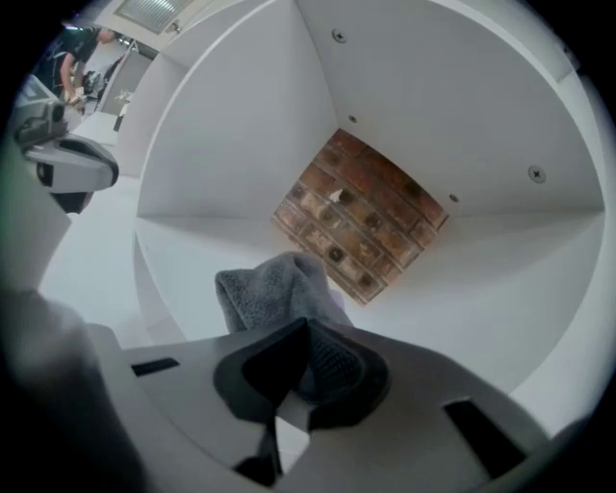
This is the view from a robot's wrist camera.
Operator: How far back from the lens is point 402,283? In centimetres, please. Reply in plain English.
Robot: Looks like 20.7 cm.
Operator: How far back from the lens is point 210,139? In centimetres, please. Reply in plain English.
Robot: Looks like 9.7 cm.
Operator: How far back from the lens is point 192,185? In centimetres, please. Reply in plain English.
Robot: Looks like 11.7 cm.
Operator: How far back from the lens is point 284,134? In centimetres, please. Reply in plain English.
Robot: Looks like 15.7 cm.
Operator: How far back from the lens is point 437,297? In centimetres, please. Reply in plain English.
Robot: Looks like 12.1 cm.
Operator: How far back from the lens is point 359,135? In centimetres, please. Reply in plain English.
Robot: Looks like 20.5 cm.
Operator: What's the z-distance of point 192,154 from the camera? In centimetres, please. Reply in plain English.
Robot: The camera is 9.4 cm from point 192,154.
